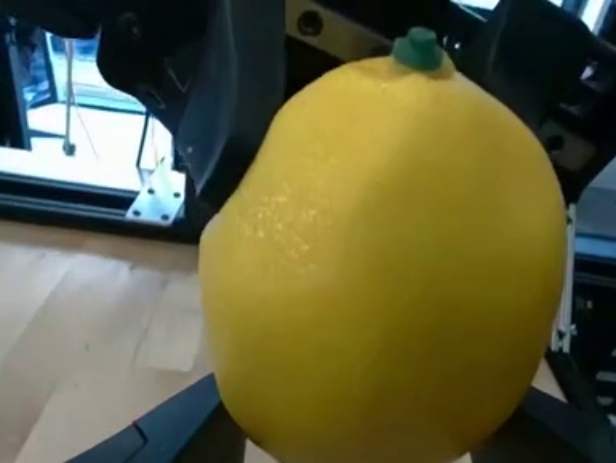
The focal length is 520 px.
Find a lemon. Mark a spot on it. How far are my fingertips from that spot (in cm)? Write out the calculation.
Where the fingertips would meet: pixel (361, 384), depth ≈ 11.0 cm
Lemon: pixel (381, 253), depth ≈ 6.3 cm
Ahead = object depth - fingertip depth = 6.3 - 11.0 = -4.7 cm
Right of the fingertips ≈ -0.2 cm
Down from the fingertips ≈ -2.4 cm
Straight-line distance = √(ahead² + right² + down²) = √((-4.7)² + (-0.2)² + (-2.4)²) = 5.3 cm
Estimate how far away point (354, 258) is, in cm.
6.3
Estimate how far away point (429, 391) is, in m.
0.069
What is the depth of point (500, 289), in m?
0.066
